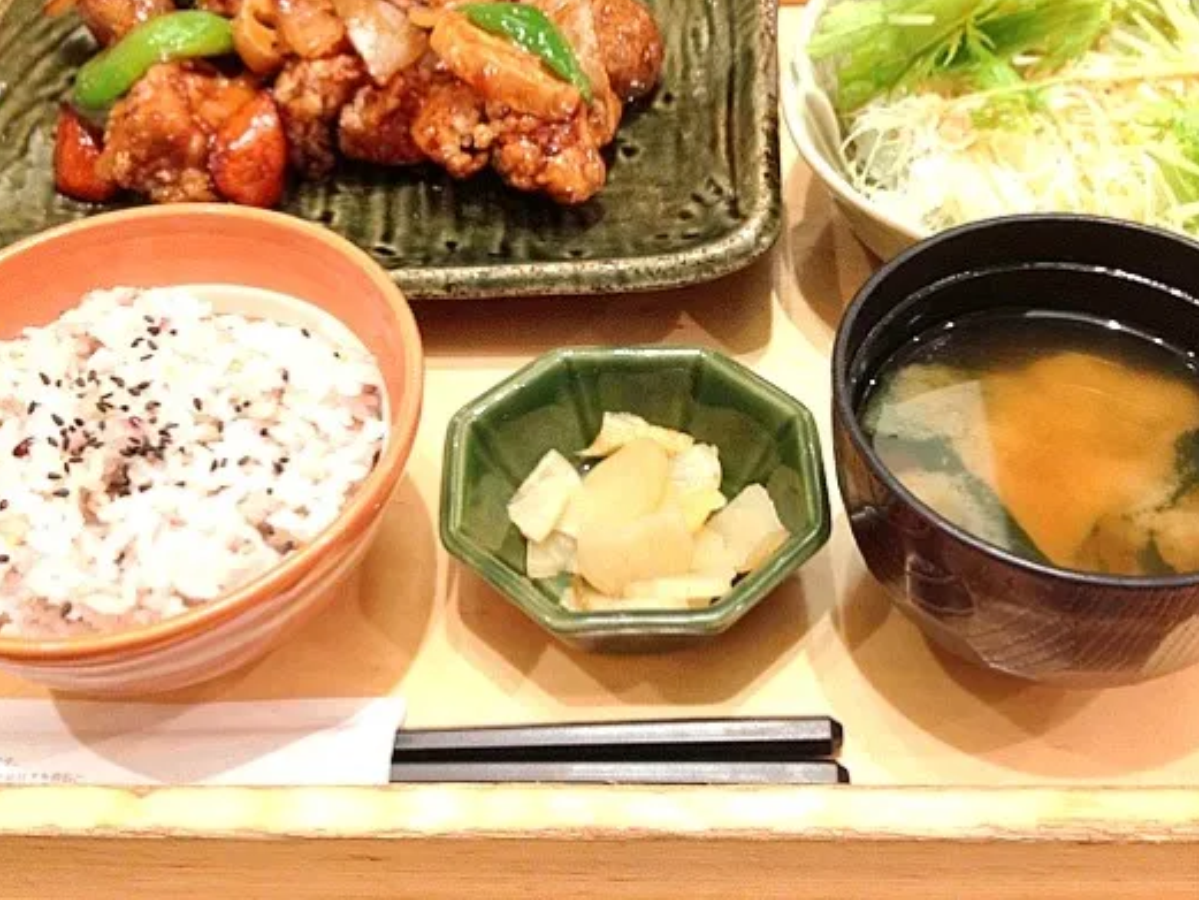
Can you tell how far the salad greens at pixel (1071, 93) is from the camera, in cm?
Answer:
approximately 52.4 cm
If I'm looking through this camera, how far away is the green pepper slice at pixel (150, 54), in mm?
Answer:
approximately 545 mm
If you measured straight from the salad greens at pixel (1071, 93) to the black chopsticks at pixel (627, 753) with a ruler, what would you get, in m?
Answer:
approximately 0.215 m
